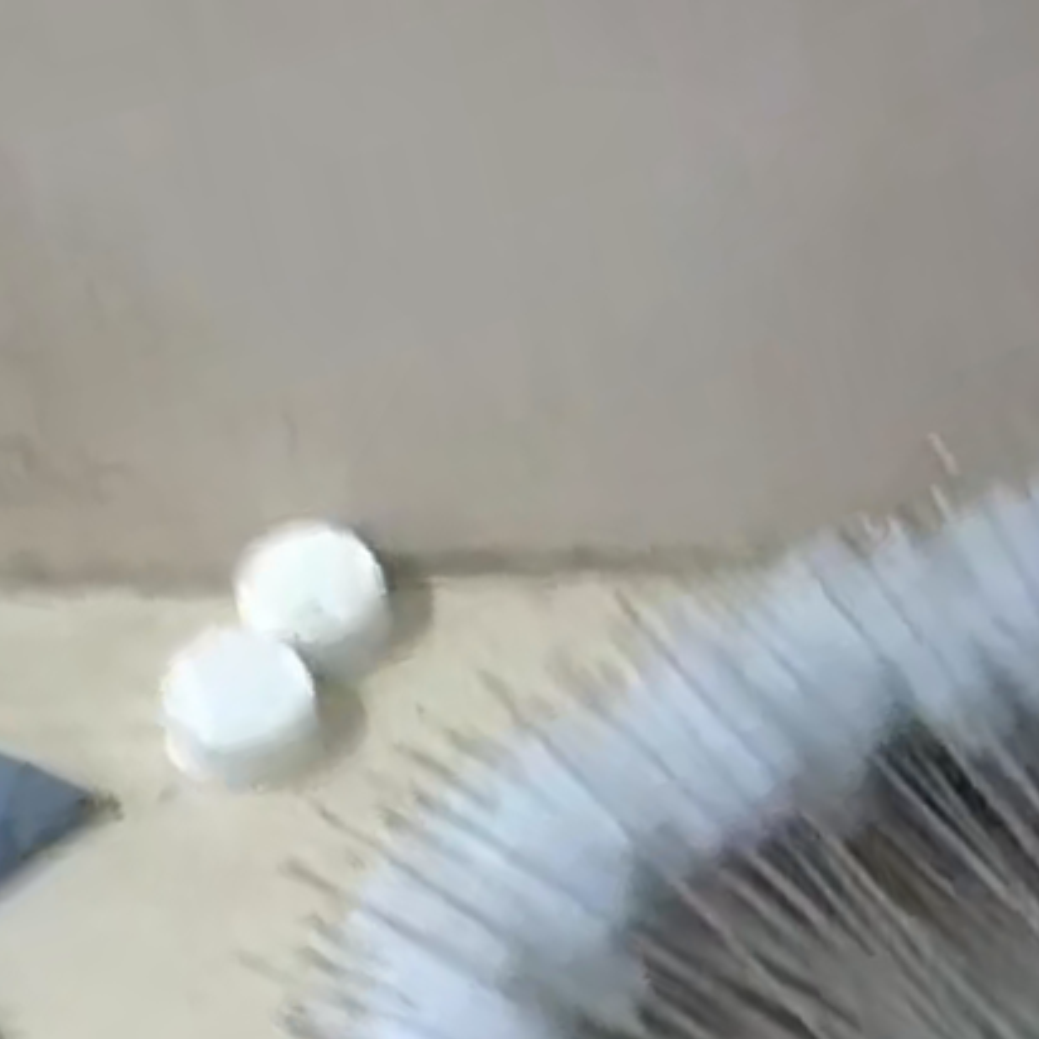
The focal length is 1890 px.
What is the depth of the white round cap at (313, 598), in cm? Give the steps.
Edge pixels: (234, 595), (390, 595)
True size: about 5.4 cm
Apparent size = 390 - 234 = 156 px
Depth = focal length * true size / apparent size = 1890 * 5.4 / 156 = 65.4 cm
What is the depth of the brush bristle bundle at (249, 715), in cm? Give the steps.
Edge pixels: (238, 624), (238, 786)
True size: about 5.4 cm
Apparent size = 786 - 624 = 162 px
Depth = focal length * true size / apparent size = 1890 * 5.4 / 162 = 63.0 cm
